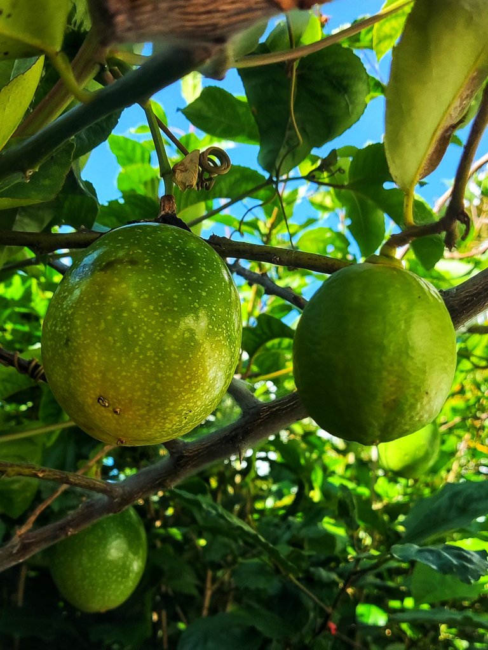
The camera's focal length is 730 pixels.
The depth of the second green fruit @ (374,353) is 22.0 cm.
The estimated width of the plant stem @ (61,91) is 0.6 cm.
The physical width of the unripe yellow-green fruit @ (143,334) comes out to 5.9 cm.
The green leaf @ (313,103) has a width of 5.1 cm.
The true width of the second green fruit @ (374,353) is 5.8 cm.
